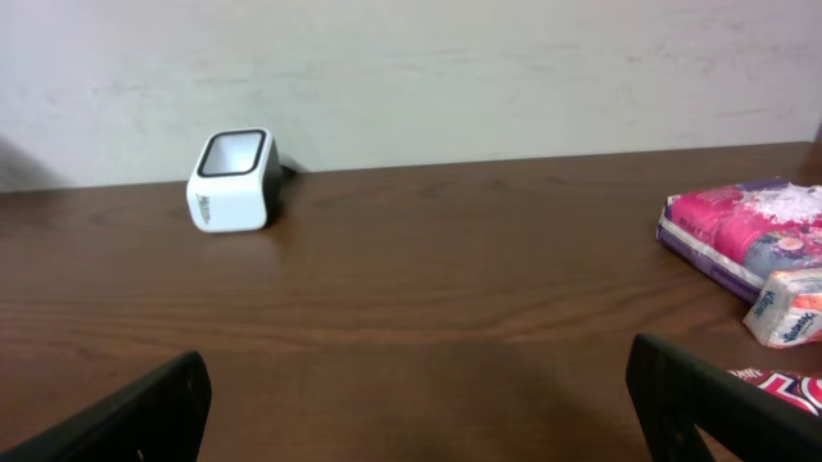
[request] The gripper must shift which way to line up with the white barcode scanner, left or right?
[reply] Left
[request] The gripper must shift which way to line up with the small pale packet, left or right?
[reply] Right
[request] The gripper must shift which way to line up with the red snack bar, left or right?
[reply] Right
